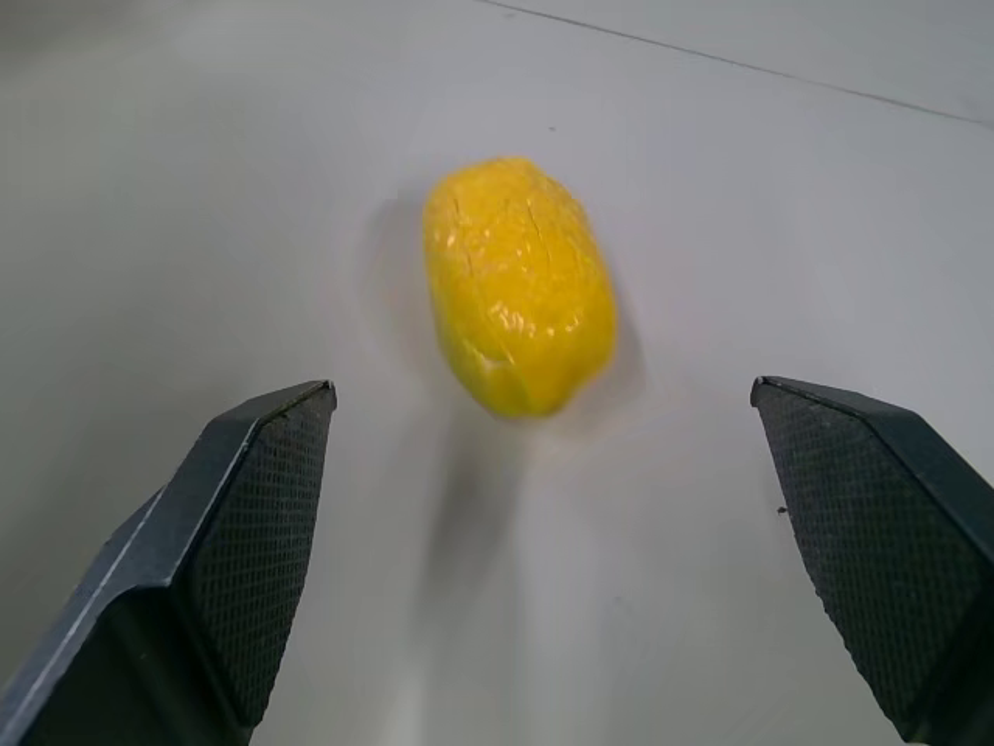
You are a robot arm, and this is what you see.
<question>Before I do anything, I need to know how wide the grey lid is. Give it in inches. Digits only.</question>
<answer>not in this picture</answer>
<question>lemon visible? Write 1 for yes and 0 for no.</question>
<answer>1</answer>
